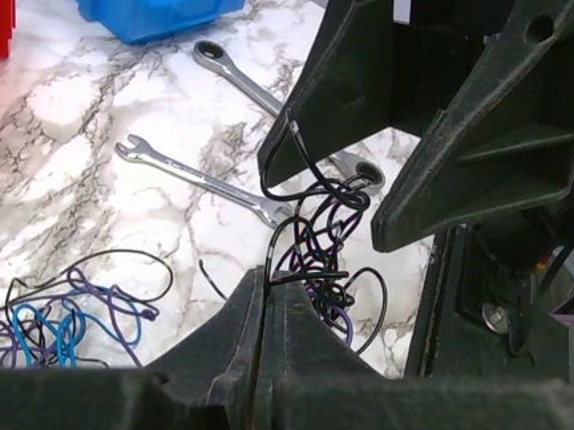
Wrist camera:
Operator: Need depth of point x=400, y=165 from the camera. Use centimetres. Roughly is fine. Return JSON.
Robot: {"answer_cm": 54}
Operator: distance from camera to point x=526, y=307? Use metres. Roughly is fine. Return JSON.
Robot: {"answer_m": 0.46}
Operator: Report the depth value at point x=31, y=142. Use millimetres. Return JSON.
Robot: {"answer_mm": 380}
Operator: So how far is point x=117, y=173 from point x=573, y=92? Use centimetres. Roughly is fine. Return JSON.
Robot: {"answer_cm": 31}
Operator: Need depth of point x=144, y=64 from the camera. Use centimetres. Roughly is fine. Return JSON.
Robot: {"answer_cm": 48}
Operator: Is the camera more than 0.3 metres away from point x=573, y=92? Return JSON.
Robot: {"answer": false}
